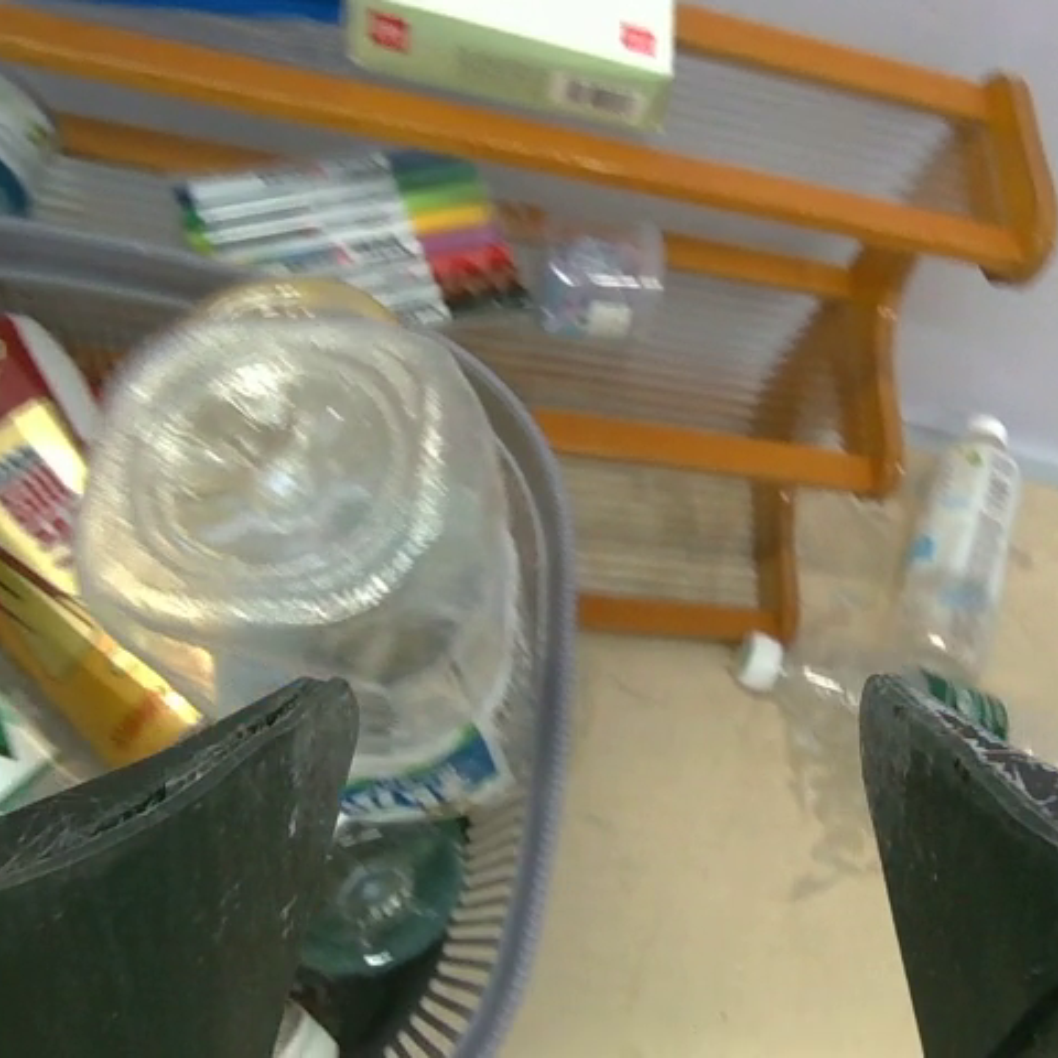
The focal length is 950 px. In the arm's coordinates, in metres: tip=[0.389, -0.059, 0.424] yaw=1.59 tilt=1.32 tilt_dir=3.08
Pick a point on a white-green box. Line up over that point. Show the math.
White-green box: at (569, 56)
Going straight down, the gripper lands at: (454, 860)
Offset right in the image ≈ 0.002 m
Offset up in the image ≈ 0.252 m
Image right, in the arm's axes = (cos(yaw), sin(yaw)) = (cos(1.59), sin(1.59)) = (-0.019, 1.000)
Image up, in the arm's axes = (-sin(yaw), cos(yaw)) = (-1.000, -0.019)
Move = offset right × image right + offset up × image up = 0.002 × (-0.019, 1.000) + 0.252 × (-1.000, -0.019) = (-0.252, -0.003) m
Target = tip + move = (0.389, -0.059) + (-0.252, -0.003) = (0.137, -0.062) m
Distance to move = √((-0.252)² + (-0.003)²) = 0.252 m
Lined up already (within 0.02 m)? 0.252 ≥ 0.02, so no
